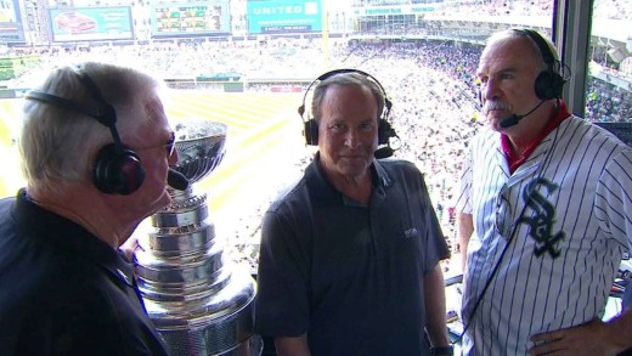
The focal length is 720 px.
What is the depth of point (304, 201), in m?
2.48
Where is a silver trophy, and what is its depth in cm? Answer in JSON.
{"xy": [195, 263], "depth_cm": 249.0}
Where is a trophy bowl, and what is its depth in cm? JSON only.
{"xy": [199, 147], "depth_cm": 236.8}
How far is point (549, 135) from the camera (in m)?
2.58
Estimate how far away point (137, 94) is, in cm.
191.1
